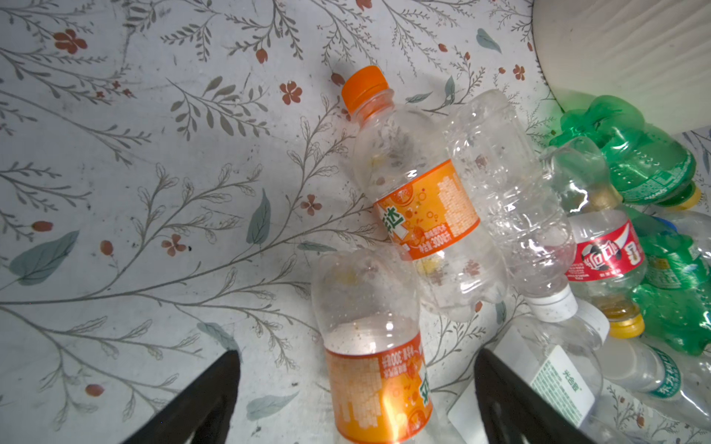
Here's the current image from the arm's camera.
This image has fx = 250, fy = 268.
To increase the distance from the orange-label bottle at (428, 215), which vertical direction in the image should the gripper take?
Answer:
down
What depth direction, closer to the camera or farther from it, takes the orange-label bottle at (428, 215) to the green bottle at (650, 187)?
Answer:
farther
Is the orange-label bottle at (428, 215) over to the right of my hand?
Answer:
yes
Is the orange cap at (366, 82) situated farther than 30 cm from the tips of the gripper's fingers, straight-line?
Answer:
no
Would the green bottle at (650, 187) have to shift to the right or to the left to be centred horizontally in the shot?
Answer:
left
